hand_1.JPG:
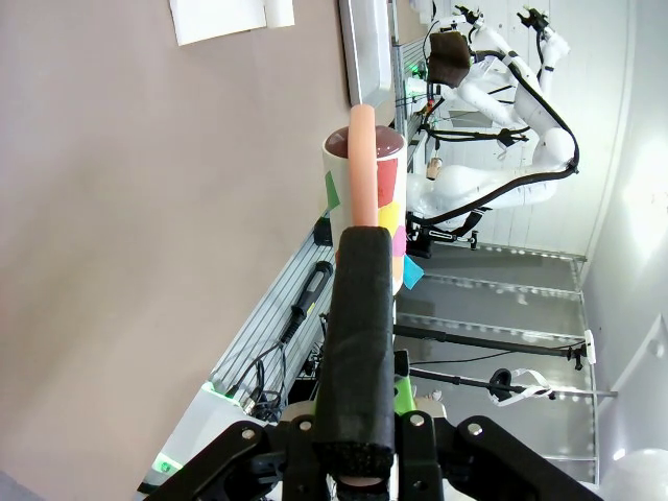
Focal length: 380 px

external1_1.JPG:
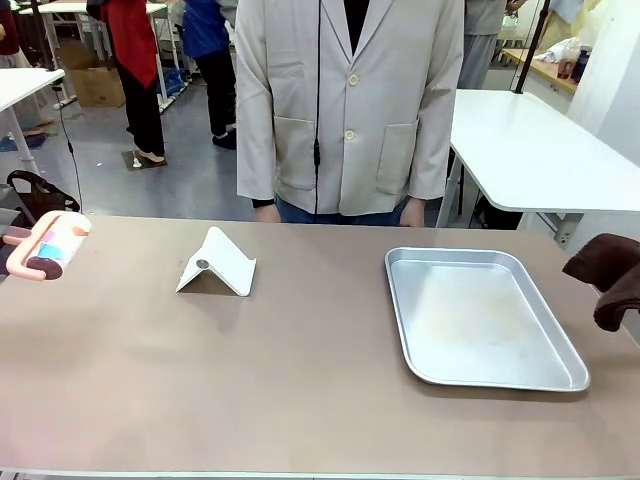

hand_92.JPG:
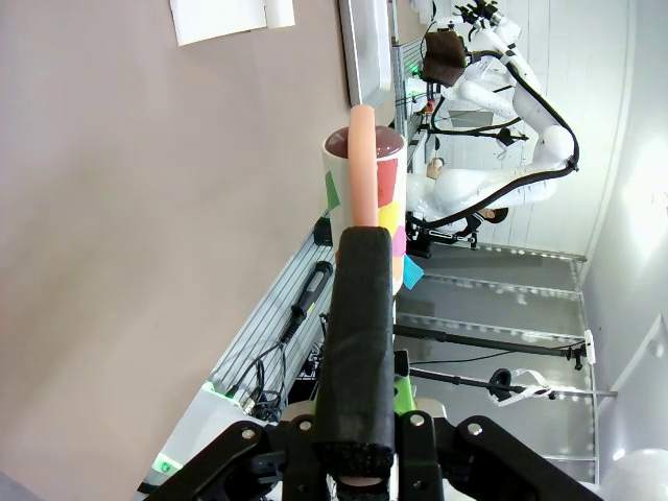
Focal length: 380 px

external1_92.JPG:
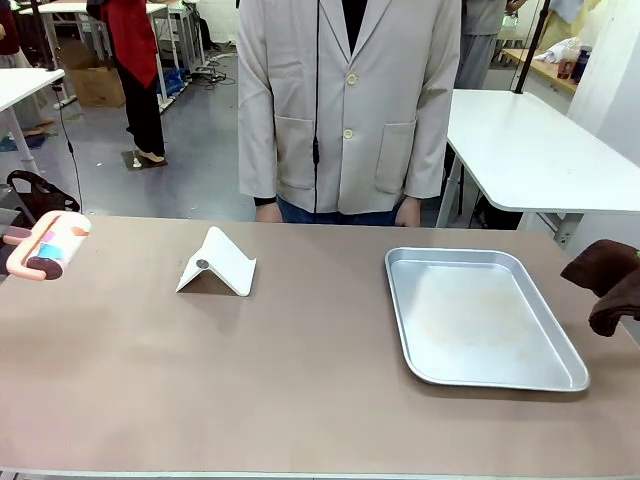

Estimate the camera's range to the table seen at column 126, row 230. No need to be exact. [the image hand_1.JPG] Approximately 11 inches
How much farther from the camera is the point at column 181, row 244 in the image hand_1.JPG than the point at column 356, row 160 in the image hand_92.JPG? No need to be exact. 8 inches
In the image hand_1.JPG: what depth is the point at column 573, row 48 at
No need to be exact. Approximately 109 inches
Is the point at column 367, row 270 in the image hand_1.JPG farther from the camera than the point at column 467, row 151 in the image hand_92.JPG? No
